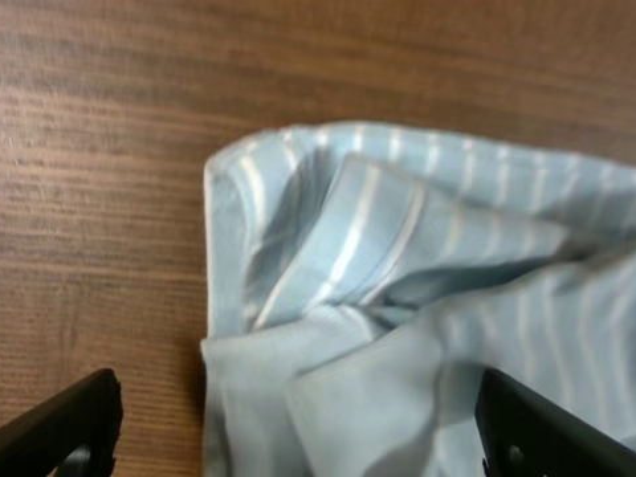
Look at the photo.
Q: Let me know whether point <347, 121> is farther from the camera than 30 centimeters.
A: Nope
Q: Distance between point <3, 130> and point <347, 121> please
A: Approx. 8.9 centimeters
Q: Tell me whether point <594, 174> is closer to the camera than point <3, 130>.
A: Nope
